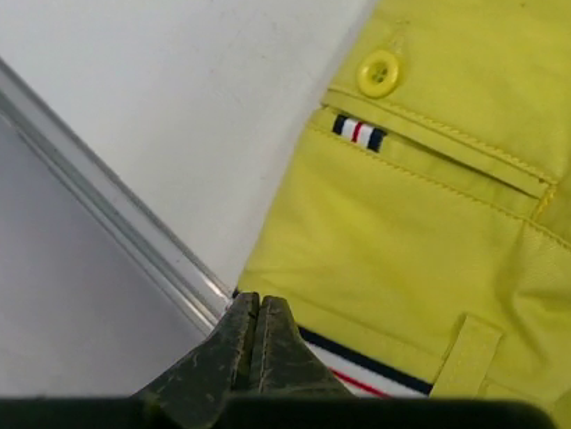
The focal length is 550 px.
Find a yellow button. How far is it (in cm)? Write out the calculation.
Location: (379, 73)
Endpoints: (378, 50), (378, 96)
Span in the image = 96 − 50 = 46 px
Real span ≈ 1.5 cm
Depth = focal length × real span / span in the image = 550 × 1.5 / 46 = 17.9 cm
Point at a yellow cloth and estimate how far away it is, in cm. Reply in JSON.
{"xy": [546, 205], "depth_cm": 17.0}
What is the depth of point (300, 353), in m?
0.10
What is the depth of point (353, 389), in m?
0.18
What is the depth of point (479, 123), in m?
0.17
